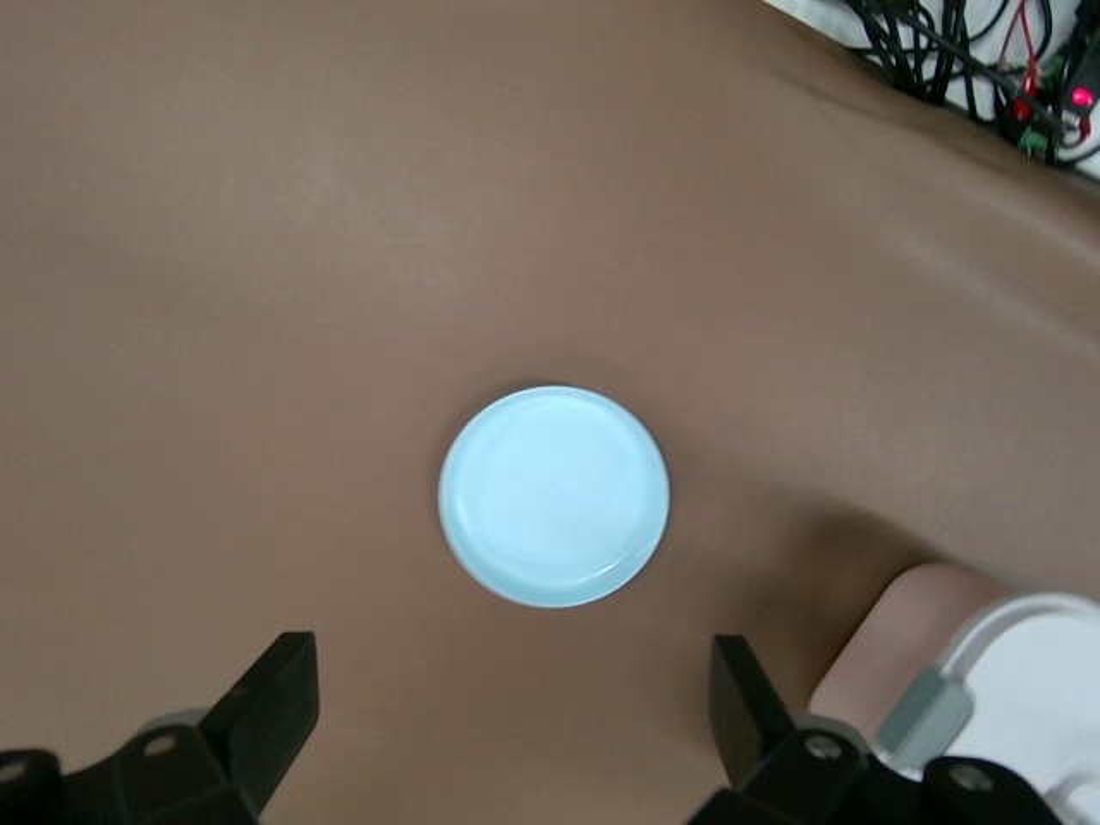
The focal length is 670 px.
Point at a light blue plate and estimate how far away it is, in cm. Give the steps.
Position in the image: (556, 476)
Opposite edges: (440, 496), (669, 496)
Span in the image = 669 - 440 = 229 px
Actual span ~ 18.9 cm
Distance from the camera = focal length * actual span / span in the image = 670 * 18.9 / 229 = 55.3 cm
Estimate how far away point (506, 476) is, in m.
0.556
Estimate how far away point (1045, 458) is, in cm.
56.2
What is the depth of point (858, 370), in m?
0.553
